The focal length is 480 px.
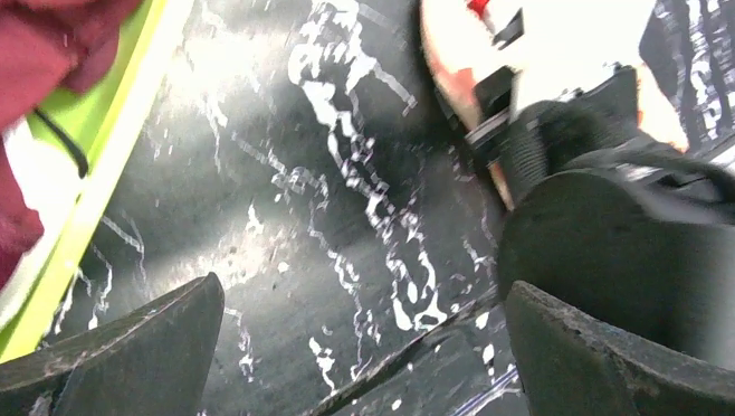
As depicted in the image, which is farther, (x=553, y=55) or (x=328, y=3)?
(x=328, y=3)

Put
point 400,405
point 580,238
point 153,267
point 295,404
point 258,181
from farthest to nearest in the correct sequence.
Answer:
1. point 400,405
2. point 295,404
3. point 258,181
4. point 153,267
5. point 580,238

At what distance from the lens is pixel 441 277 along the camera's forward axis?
35.6 cm

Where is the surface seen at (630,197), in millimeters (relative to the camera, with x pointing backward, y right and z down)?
(-120, 66, -3)

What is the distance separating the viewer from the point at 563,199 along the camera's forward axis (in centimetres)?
13.7

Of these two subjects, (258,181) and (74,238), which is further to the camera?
(258,181)

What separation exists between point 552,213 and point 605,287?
2.6 cm

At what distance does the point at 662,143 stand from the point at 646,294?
0.110 m

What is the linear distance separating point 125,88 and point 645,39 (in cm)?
44.4

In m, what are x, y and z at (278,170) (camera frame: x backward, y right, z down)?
(-0.292, -0.053, -0.022)

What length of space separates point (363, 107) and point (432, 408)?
230 millimetres

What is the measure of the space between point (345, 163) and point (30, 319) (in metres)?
0.191

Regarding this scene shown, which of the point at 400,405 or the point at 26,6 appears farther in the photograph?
the point at 400,405

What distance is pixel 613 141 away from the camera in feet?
0.659

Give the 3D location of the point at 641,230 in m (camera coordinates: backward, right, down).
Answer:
(-0.117, 0.067, 0.006)

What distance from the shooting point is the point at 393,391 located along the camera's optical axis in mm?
347

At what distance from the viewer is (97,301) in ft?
0.823

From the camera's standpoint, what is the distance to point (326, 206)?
0.308m

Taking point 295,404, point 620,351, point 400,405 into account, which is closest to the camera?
point 620,351

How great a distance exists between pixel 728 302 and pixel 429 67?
0.858 ft

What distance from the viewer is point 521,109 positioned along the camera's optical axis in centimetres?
21.0

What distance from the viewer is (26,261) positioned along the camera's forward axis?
15.8cm

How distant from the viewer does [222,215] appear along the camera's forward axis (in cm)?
27.8
